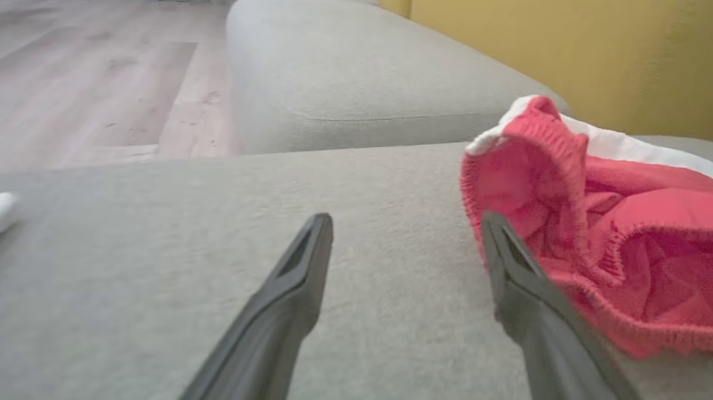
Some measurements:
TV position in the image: Not visible.
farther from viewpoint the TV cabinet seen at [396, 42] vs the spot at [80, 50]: No TV cabinet in this image.
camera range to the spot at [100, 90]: 141 centimeters.
